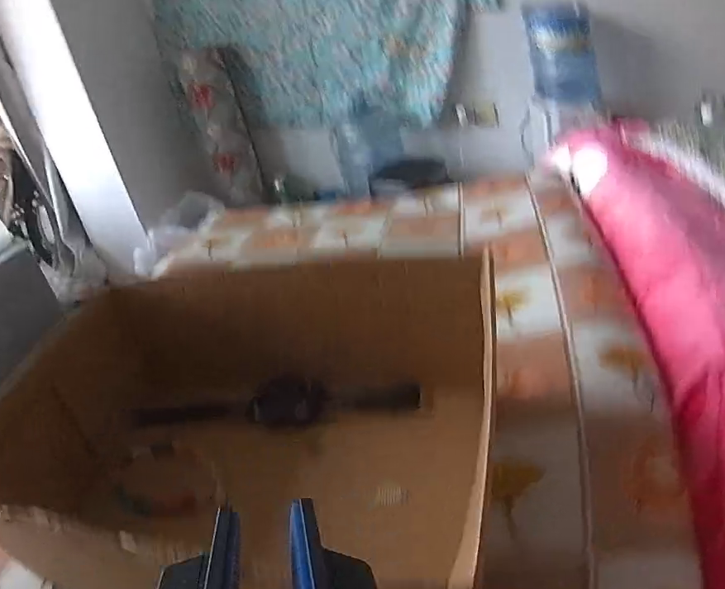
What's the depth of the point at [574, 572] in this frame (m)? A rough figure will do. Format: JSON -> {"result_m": 0.22}
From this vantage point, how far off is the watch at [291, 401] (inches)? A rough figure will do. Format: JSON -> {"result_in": 14}
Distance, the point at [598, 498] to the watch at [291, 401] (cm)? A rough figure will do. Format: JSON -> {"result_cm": 22}
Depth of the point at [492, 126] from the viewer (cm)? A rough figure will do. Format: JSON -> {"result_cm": 196}
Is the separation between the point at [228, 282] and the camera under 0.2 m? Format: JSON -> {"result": false}
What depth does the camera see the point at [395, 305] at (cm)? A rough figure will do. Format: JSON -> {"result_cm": 33}
